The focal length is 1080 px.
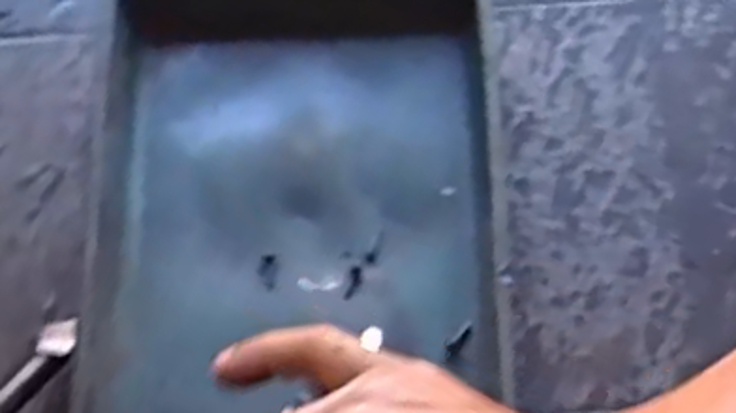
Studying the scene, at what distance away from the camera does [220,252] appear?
0.736 meters

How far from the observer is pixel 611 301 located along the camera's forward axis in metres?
0.714

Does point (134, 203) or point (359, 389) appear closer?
point (359, 389)

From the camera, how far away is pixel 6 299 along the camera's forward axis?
74.2 centimetres

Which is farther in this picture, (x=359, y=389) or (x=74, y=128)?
(x=74, y=128)

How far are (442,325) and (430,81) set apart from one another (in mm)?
168

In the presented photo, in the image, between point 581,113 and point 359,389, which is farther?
point 581,113

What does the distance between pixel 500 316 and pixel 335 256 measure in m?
0.122

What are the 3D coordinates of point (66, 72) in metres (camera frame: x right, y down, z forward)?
(-0.218, -0.097, 0.784)

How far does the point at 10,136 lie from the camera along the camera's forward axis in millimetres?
778

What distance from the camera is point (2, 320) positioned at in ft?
2.424

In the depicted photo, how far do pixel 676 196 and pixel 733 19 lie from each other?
0.143 m

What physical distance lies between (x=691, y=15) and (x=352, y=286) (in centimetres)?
31.6

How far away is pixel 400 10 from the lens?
76.6 cm

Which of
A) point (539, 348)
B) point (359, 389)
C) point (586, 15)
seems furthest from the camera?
point (586, 15)

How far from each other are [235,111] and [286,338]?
1.365 feet

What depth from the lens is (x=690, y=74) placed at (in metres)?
0.760

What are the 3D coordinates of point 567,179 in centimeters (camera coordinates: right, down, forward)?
(13.8, -1.9, 74.1)

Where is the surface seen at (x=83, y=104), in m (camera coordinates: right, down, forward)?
(-0.202, -0.073, 0.769)

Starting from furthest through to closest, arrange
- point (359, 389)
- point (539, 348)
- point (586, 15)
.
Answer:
point (586, 15) → point (539, 348) → point (359, 389)

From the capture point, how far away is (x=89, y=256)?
717 millimetres

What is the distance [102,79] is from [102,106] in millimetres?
20

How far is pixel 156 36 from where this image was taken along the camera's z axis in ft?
2.583
